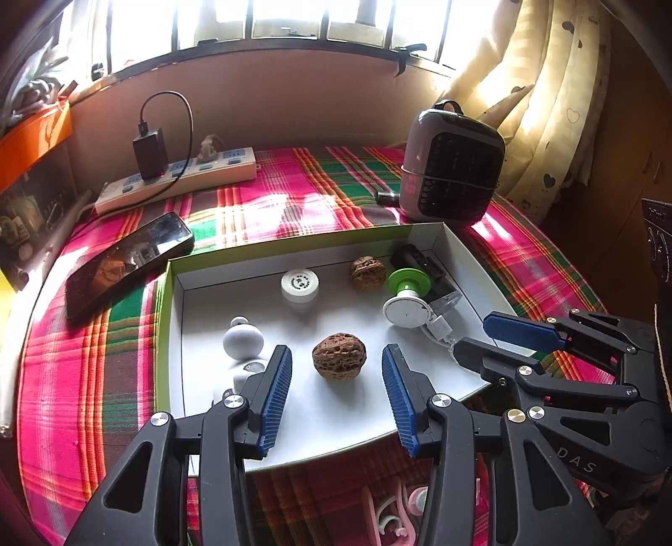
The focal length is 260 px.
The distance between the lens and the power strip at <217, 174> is 29.6 cm.
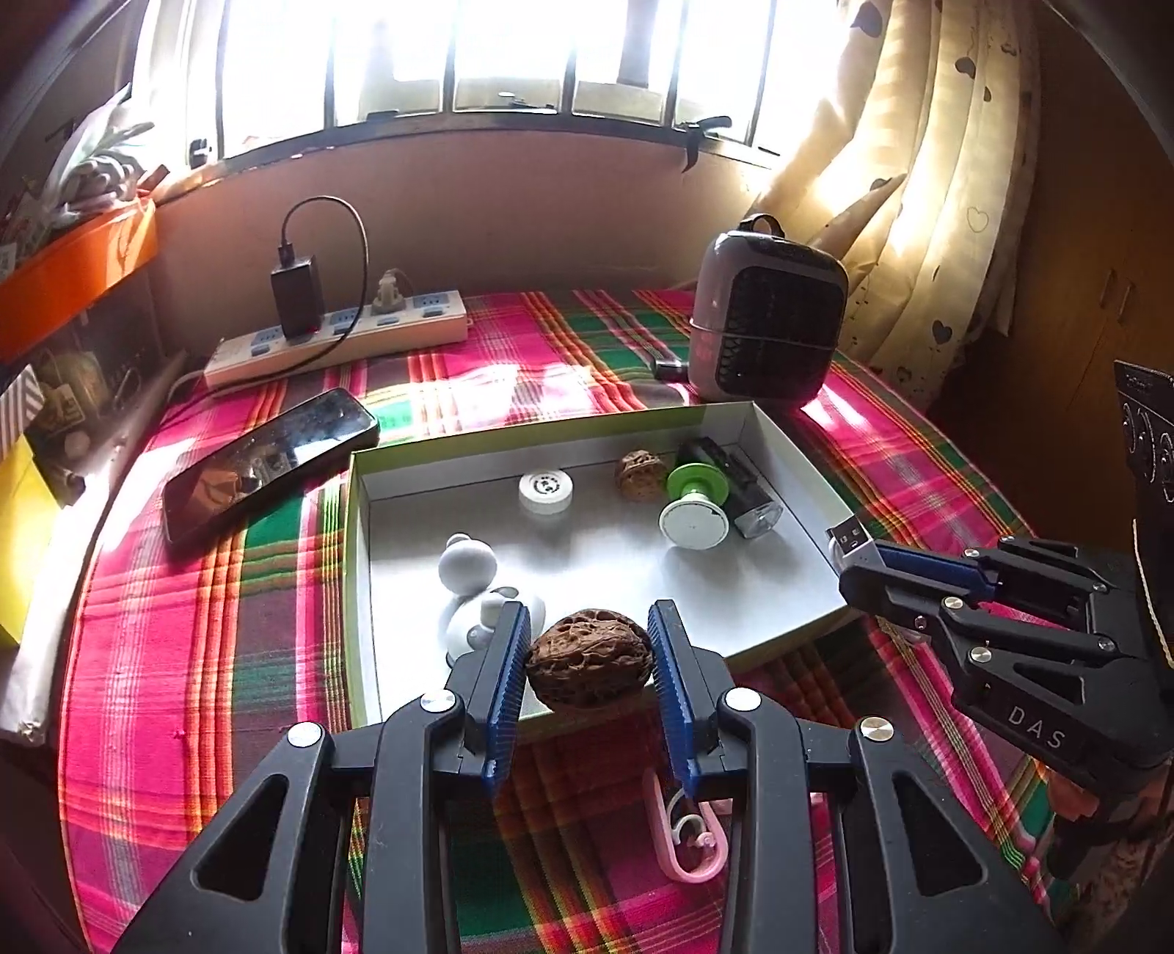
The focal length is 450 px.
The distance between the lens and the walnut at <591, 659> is 9.8 cm.
